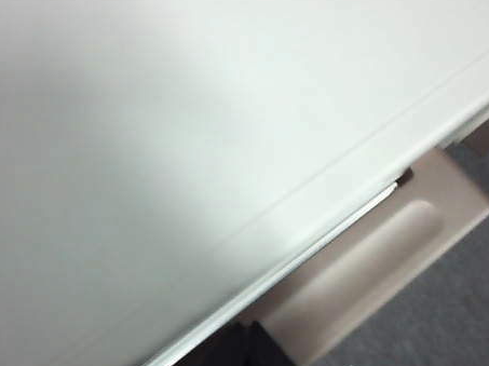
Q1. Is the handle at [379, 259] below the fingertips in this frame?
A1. no

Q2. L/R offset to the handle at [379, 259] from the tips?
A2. right: 3.6 cm

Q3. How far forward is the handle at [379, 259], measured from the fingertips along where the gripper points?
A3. 1.8 cm

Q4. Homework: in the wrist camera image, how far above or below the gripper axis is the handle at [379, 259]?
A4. up: 1.2 cm

